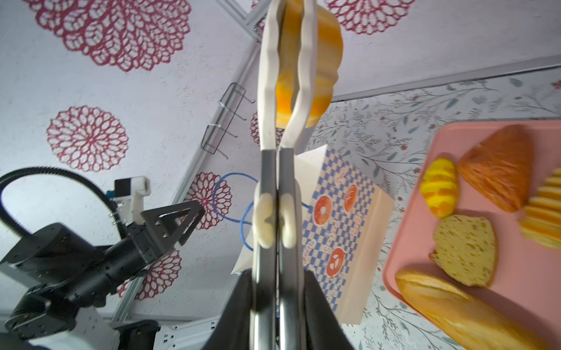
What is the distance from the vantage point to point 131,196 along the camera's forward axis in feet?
1.079

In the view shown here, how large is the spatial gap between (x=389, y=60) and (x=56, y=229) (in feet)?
2.566

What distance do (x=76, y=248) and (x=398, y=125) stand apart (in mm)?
710

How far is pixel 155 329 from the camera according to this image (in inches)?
17.40

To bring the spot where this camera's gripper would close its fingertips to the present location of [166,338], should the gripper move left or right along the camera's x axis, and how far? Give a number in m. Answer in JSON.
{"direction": "left", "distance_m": 0.250}

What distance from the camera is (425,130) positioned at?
496 millimetres

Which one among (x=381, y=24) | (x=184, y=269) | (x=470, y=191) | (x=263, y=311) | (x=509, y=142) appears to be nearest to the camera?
(x=263, y=311)

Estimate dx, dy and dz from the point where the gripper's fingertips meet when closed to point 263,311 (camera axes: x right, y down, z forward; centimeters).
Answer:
(-0.4, -0.6, -2.8)

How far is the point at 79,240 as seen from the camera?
0.264 meters

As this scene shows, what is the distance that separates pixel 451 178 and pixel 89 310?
0.694 metres

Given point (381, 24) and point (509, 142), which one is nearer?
point (509, 142)

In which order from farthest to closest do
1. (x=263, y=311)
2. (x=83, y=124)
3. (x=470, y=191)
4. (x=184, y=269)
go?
(x=184, y=269) > (x=83, y=124) > (x=470, y=191) > (x=263, y=311)

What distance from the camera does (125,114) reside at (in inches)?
22.68

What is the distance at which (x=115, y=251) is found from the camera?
29.4 cm

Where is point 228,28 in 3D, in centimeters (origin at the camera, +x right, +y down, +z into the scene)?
(-17.6, -46.2, 67.9)

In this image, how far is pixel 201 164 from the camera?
704 millimetres

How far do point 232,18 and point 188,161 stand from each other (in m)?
0.487

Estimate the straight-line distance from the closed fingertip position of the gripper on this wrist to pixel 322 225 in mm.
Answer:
254

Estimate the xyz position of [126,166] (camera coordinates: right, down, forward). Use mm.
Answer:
(-462, -12, 597)

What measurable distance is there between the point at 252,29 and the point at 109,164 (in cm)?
61.5

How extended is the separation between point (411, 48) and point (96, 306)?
822mm

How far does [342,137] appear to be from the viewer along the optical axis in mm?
706

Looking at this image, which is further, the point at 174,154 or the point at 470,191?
the point at 174,154

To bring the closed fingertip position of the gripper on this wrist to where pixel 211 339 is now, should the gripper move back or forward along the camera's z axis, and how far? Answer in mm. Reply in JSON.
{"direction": "back", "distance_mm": 45}

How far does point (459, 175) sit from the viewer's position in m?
0.404

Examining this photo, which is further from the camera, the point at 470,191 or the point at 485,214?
the point at 470,191

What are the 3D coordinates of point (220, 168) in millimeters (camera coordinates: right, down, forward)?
(-220, -7, 738)
